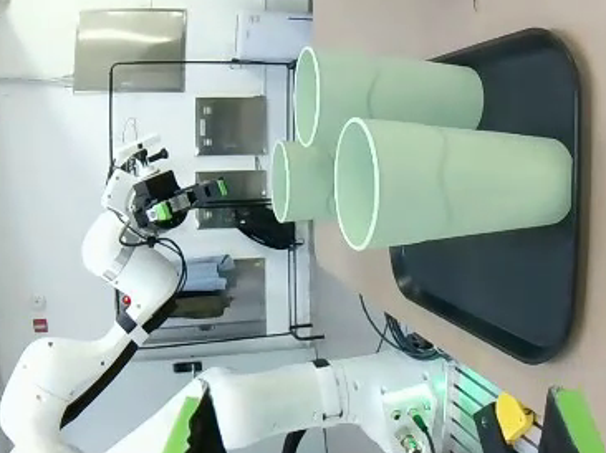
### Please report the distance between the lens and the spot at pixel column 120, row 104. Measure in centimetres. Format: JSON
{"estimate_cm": 401.3}

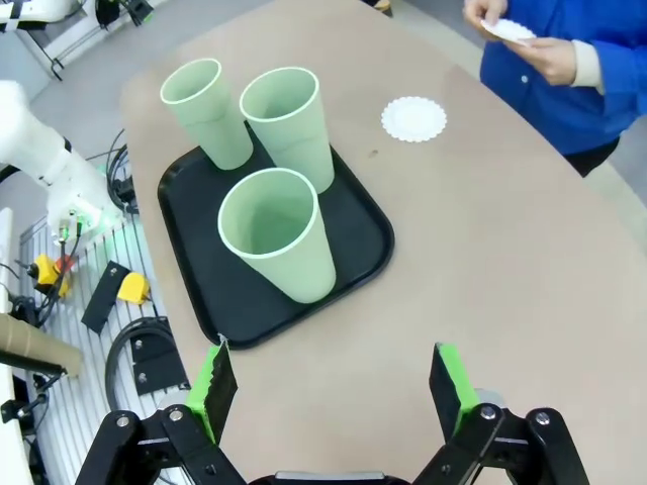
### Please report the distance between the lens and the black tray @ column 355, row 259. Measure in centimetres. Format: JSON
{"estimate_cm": 43.5}

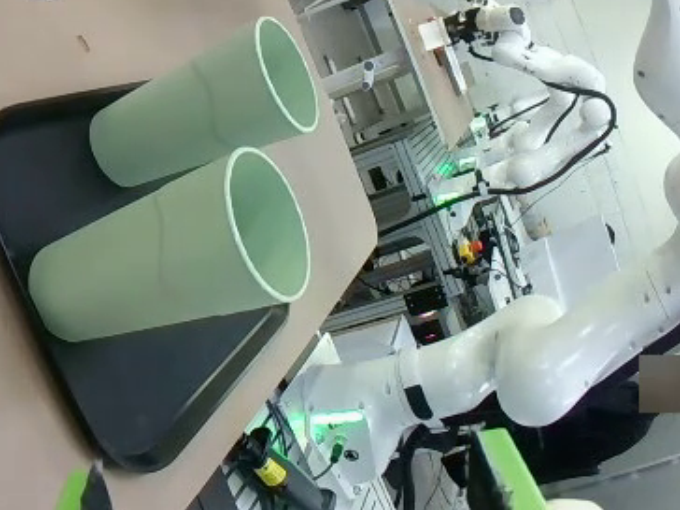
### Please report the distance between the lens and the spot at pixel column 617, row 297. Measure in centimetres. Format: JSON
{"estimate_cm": 82.3}

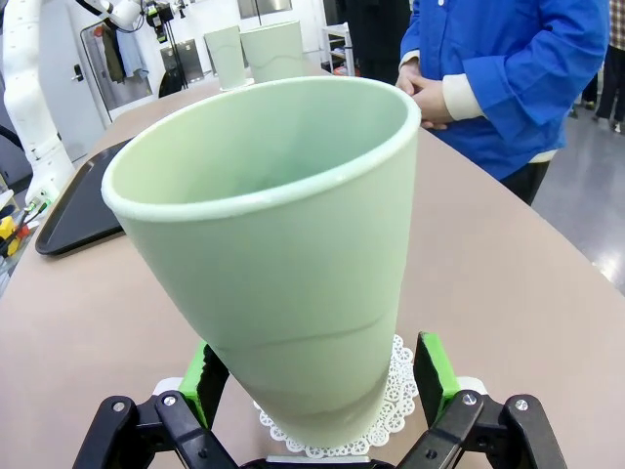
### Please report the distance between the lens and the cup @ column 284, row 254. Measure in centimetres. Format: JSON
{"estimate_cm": 6.4}

